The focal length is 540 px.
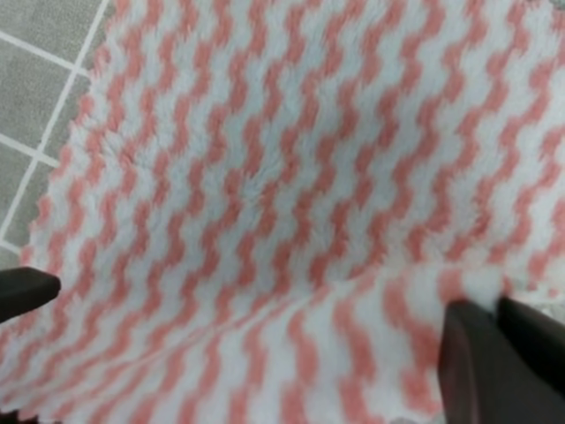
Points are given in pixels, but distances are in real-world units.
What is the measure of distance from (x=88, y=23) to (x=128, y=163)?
78 mm

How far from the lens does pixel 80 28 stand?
0.740 feet

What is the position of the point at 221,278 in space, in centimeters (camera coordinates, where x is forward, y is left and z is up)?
(17.7, 1.7, -1.7)

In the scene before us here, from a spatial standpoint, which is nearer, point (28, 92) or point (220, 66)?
point (220, 66)

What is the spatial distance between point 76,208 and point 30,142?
0.061 m

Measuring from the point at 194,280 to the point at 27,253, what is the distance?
63 mm

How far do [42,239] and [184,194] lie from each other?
54 mm

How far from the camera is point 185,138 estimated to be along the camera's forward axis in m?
0.183

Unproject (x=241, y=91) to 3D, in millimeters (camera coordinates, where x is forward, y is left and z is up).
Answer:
(179, 10, 45)

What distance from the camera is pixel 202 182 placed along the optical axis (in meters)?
0.182

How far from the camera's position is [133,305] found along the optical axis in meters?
0.183

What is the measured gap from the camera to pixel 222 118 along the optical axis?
180mm

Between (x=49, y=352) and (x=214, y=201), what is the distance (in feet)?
0.250

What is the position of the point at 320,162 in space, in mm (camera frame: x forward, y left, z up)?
(172, -15, 21)

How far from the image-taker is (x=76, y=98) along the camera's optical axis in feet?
0.741

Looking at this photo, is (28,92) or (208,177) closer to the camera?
(208,177)

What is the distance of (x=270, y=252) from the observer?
173mm

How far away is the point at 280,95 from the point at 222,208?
1.64 inches

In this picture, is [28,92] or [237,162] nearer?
[237,162]

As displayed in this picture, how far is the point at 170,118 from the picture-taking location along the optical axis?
0.185 meters

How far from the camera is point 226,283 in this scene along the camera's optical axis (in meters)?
0.176
